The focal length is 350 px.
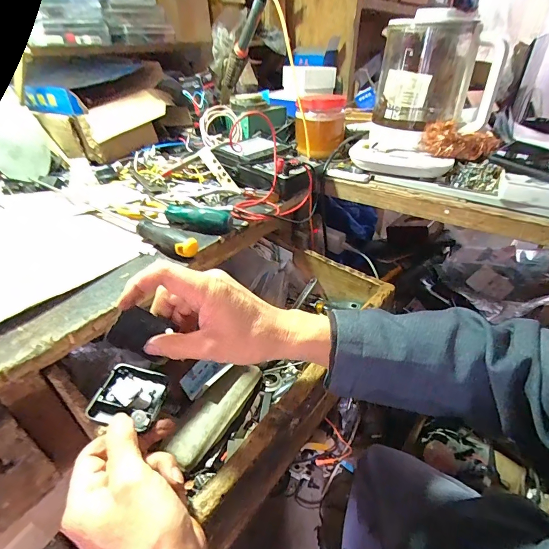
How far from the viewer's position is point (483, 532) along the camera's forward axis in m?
0.40

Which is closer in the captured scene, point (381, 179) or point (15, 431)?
point (15, 431)

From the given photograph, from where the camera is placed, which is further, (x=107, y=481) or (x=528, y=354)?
(x=528, y=354)

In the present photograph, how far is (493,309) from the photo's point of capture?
2.492 ft

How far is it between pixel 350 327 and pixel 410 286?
1.957ft

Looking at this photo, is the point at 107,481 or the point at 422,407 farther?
the point at 422,407

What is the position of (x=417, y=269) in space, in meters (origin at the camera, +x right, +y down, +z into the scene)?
(0.366, -0.012, 0.890)

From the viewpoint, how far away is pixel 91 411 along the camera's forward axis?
0.30m

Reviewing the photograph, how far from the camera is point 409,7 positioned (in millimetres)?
1199

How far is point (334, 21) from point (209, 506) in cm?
114.9

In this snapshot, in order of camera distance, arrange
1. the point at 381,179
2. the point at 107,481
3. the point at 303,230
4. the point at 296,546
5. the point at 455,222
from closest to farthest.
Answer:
the point at 107,481 < the point at 455,222 < the point at 381,179 < the point at 303,230 < the point at 296,546

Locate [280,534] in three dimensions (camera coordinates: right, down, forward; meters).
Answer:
(0.016, 0.667, 0.894)

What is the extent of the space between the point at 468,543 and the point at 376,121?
0.63 metres

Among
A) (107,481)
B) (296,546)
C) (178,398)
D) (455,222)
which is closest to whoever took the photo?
(107,481)

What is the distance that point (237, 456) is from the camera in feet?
1.06

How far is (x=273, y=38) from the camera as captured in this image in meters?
0.93

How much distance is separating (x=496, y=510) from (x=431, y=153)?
0.51m

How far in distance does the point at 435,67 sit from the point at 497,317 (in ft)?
1.72

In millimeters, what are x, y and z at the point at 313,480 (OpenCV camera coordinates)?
(112, 586, 992)

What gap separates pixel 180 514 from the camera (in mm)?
243

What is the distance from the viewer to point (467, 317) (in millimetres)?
350

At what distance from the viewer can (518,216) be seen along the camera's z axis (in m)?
0.48

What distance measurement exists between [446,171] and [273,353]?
43.7cm
